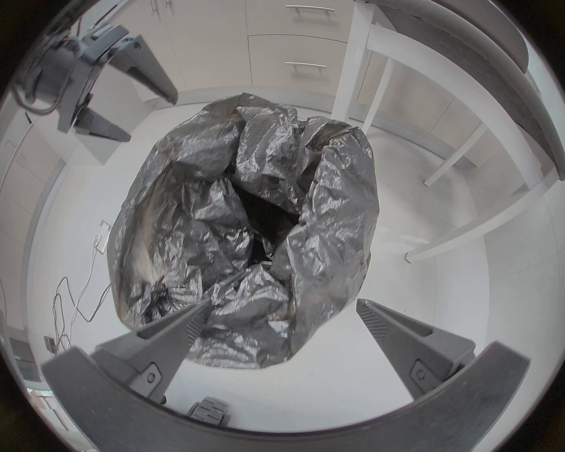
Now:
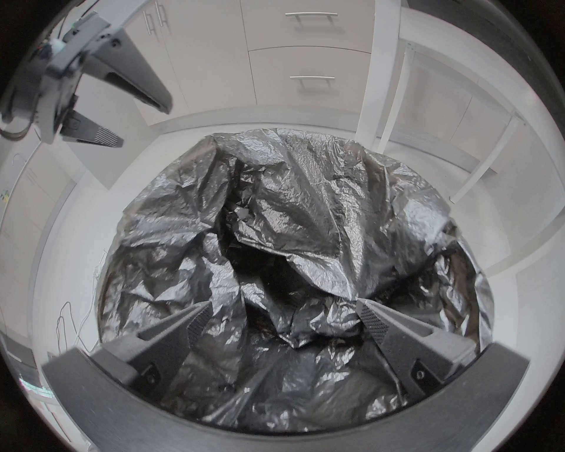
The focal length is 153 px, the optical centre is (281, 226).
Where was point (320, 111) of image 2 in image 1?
[311, 95]
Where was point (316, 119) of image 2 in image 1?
[306, 101]
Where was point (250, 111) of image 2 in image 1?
[244, 90]
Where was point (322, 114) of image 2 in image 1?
[312, 97]
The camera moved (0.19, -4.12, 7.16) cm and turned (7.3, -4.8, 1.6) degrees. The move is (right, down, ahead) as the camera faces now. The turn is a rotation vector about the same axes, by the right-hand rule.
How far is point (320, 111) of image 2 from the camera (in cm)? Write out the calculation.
Same point in image 1: (311, 95)
Lens distortion: too large to triangulate
Depth by eye ≈ 51.7 cm
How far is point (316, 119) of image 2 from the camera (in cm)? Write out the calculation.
Same point in image 1: (306, 101)
Lens distortion: too large to triangulate
Depth by eye ≈ 57.2 cm
